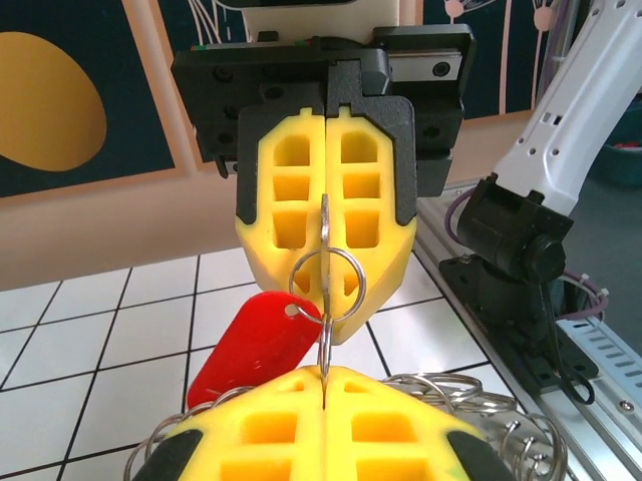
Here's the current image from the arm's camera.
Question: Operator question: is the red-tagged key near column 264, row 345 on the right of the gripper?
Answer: No

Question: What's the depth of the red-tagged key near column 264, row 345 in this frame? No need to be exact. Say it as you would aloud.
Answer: Ten centimetres

